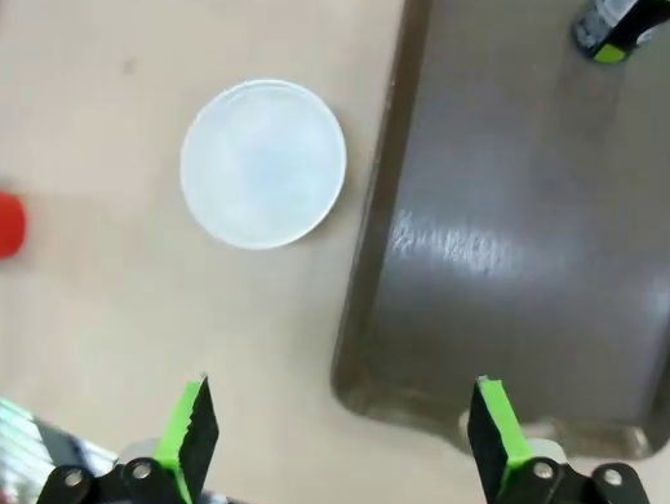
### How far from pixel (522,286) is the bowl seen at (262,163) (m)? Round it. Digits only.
0.21

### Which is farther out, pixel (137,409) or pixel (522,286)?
pixel (137,409)

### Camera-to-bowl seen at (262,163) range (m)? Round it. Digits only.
0.35

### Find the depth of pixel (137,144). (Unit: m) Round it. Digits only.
0.37

